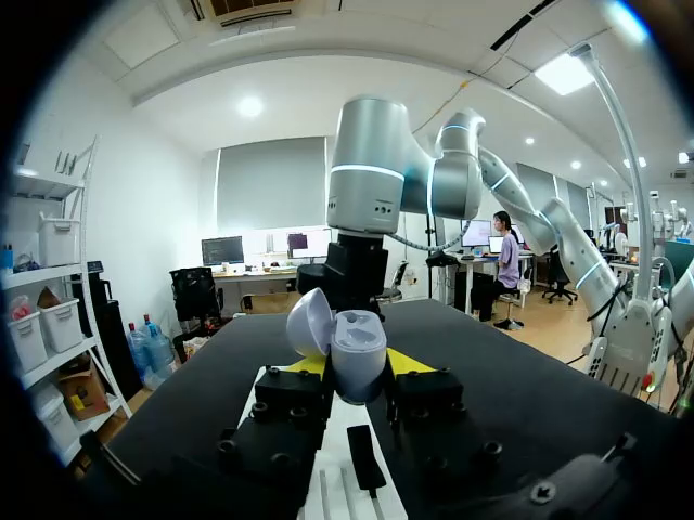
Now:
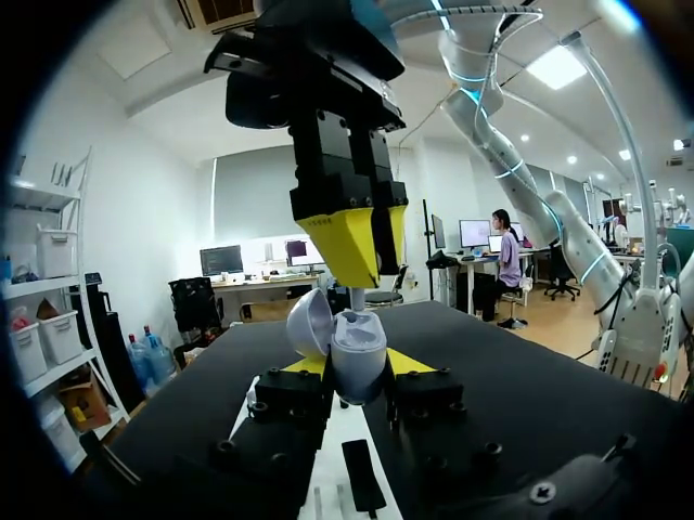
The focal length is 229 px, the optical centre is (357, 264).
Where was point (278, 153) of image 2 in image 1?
[284, 145]
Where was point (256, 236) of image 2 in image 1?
[258, 227]
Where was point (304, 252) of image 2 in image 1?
[305, 245]
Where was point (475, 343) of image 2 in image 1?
[470, 342]
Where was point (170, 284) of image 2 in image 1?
[171, 273]
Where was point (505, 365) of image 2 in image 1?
[497, 364]
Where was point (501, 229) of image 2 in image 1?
[502, 230]
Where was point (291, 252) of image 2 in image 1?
[292, 245]
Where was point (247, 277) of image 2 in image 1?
[248, 268]
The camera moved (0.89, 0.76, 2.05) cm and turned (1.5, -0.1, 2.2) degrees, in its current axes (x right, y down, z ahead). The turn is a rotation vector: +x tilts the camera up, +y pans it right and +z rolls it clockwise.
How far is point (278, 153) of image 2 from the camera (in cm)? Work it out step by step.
In image 1: (284, 145)
Lens distortion: too large to triangulate
Estimated depth ≈ 268.7 cm
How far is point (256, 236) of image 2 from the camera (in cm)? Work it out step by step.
In image 1: (258, 227)
Lens distortion: too large to triangulate
Estimated depth ≈ 265.9 cm
